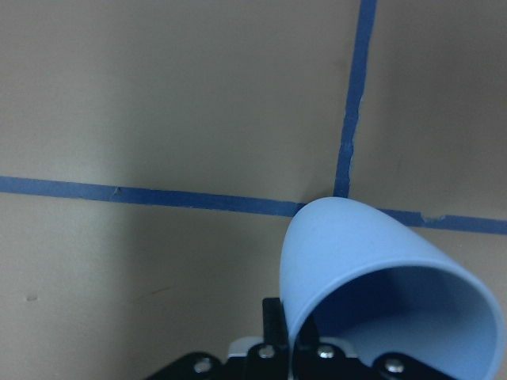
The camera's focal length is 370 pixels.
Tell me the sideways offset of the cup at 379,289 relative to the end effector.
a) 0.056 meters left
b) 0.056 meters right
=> b
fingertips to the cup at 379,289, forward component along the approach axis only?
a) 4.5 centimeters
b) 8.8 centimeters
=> a
